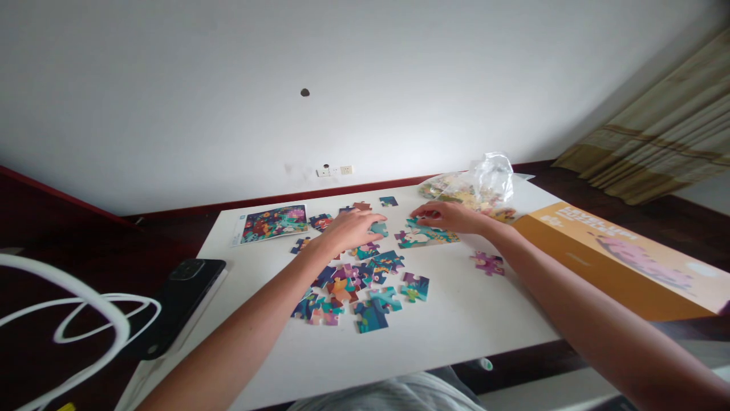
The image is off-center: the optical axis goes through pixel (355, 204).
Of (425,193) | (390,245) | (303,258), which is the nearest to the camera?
(303,258)

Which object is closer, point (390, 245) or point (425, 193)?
point (390, 245)

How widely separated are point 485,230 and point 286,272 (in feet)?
1.12

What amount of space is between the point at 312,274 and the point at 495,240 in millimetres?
309

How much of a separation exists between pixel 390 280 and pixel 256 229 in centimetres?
34.5

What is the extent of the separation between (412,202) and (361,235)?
227 millimetres

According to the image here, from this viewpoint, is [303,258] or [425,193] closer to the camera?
[303,258]

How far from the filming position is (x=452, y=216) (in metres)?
0.34

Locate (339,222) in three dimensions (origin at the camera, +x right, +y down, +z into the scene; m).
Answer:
(-0.030, 0.044, 0.324)

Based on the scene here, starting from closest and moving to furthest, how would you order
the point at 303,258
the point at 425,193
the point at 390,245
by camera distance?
1. the point at 303,258
2. the point at 390,245
3. the point at 425,193

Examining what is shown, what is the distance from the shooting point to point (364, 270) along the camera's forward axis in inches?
13.04

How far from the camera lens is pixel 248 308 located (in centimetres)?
22.9

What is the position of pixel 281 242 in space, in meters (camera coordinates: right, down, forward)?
(-0.166, 0.113, 0.399)

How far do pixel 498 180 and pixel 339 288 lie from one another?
0.49m

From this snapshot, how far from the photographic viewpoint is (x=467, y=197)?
41.9cm

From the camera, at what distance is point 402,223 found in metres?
0.42

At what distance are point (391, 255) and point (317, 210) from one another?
23.7 cm

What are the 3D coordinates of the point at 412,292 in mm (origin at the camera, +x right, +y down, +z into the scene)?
(97, 198, 301)

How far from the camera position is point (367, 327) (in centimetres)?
26.7

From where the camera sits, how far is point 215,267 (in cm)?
32.1

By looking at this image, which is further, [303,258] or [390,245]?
[390,245]

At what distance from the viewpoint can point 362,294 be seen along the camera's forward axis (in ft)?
0.99

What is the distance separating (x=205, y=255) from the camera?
0.39m
